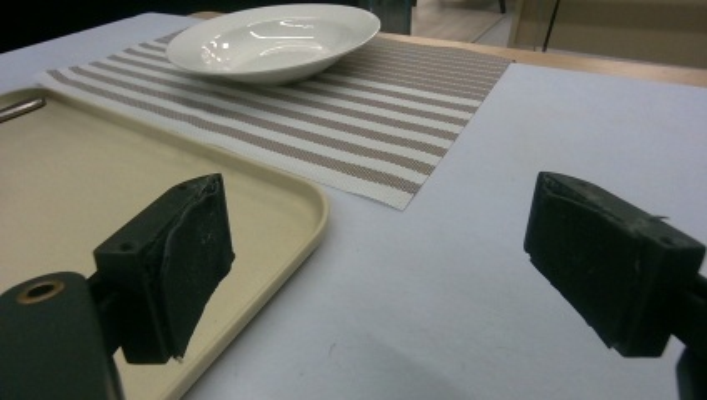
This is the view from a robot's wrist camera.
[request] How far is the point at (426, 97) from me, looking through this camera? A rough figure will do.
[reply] 31 centimetres
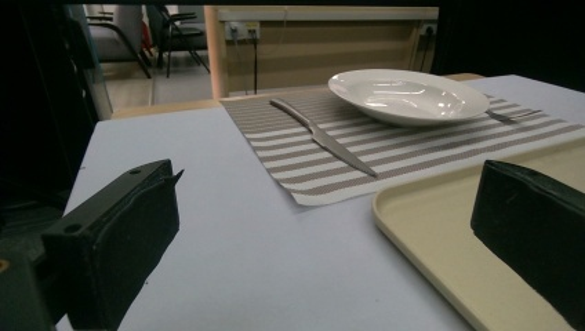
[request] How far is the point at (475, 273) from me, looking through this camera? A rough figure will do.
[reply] 19 centimetres
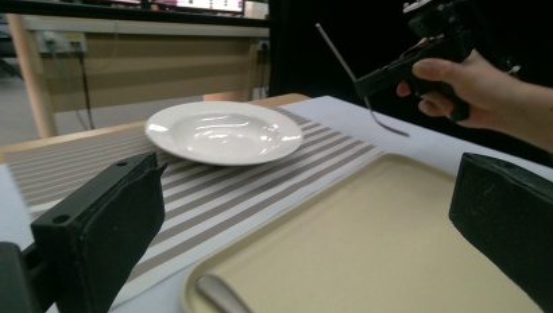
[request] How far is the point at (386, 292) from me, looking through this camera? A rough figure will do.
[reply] 23 centimetres
